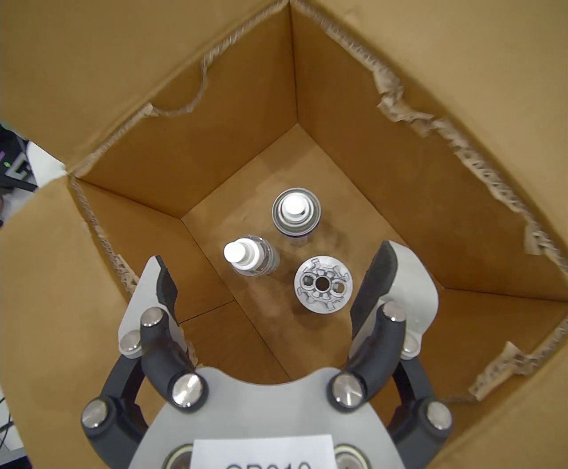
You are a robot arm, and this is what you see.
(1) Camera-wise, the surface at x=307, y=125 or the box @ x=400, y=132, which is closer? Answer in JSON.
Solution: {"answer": "box @ x=400, y=132"}
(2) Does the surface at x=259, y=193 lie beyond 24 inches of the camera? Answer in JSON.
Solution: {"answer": false}
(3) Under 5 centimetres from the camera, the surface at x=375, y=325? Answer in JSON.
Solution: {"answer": false}
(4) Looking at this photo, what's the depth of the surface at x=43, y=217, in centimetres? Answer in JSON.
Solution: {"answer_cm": 15.9}
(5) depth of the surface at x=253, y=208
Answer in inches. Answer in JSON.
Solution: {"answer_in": 11.6}
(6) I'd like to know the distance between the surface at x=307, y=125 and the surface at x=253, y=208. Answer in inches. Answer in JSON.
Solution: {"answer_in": 5.2}
